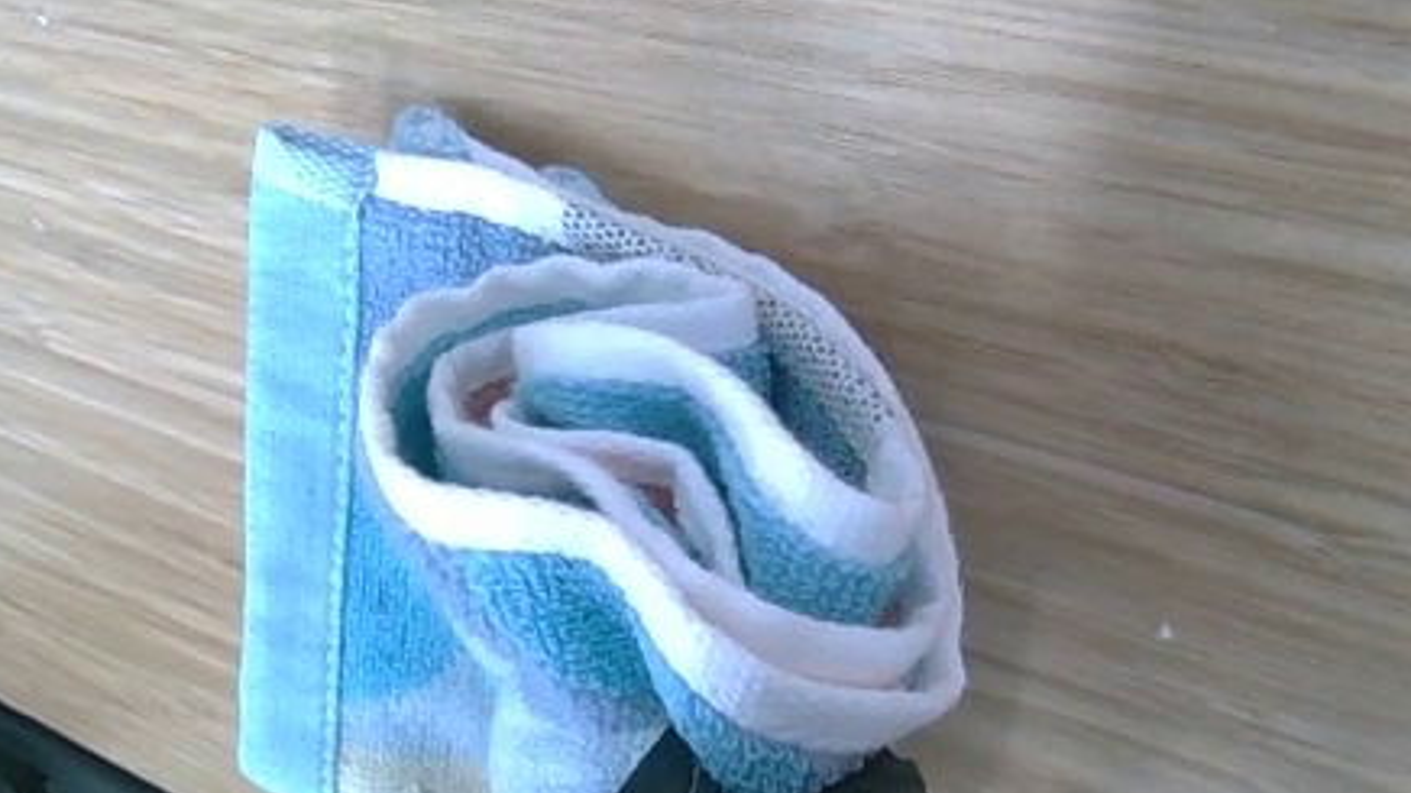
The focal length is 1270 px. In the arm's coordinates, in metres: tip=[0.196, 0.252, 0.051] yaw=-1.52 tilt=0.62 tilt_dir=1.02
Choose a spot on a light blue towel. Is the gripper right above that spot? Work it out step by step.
Light blue towel: at (593, 490)
Going straight down, the gripper lands at: (919, 590)
Error right in the image ~ -0.011 m
Error up in the image ~ 0.036 m
Image right, in the arm's axes = (cos(yaw), sin(yaw)) = (cos(-1.52), sin(-1.52)) = (0.051, -0.999)
Image up, in the arm's axes = (-sin(yaw), cos(yaw)) = (0.999, 0.051)
Move = error right * image right + error up * image up = -0.011 * (0.051, -0.999) + 0.036 * (0.999, 0.051) = (0.035, 0.013) m
Target = tip + move = (0.196, 0.252) + (0.035, 0.013) = (0.231, 0.265) m
Length of the move = sqrt(0.035**2 + 0.013**2) = 0.037 m
Lined up (within 0.02 m)? 0.037 >= 0.02, so no
